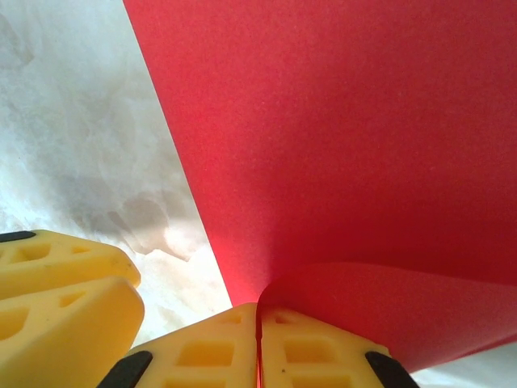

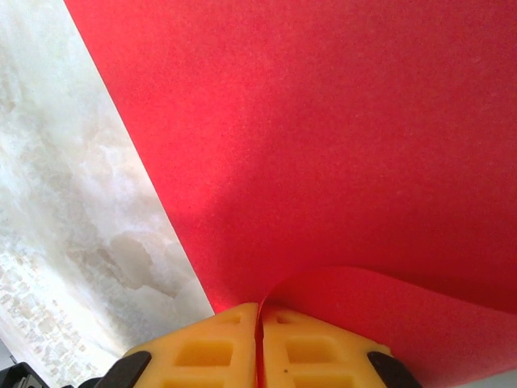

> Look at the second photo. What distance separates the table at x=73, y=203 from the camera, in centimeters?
That's 12.8cm.
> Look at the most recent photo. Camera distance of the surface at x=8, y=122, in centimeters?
Looks like 12.7cm.
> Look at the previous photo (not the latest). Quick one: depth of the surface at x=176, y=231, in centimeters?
Estimated at 11.3cm.
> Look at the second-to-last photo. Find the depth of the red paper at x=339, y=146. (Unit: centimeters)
Maybe 6.3cm.
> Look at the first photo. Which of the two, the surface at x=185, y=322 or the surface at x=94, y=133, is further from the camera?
I think the surface at x=185, y=322.
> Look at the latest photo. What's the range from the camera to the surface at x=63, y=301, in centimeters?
Roughly 20.3cm.
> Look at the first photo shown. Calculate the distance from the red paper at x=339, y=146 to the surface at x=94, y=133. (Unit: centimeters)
About 9.2cm, straight-line.
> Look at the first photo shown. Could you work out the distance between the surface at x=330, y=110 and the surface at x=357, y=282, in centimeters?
I get 3.8cm.
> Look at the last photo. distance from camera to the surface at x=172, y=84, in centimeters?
Somewhere near 7.0cm.
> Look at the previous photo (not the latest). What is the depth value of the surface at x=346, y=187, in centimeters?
6.6cm.
